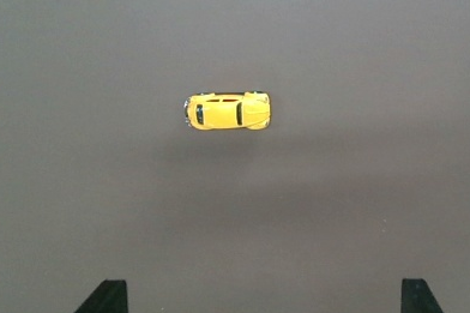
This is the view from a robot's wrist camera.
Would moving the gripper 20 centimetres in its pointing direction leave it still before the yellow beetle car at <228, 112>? yes
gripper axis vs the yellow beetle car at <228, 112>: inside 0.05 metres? no
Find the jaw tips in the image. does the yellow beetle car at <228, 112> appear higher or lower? higher
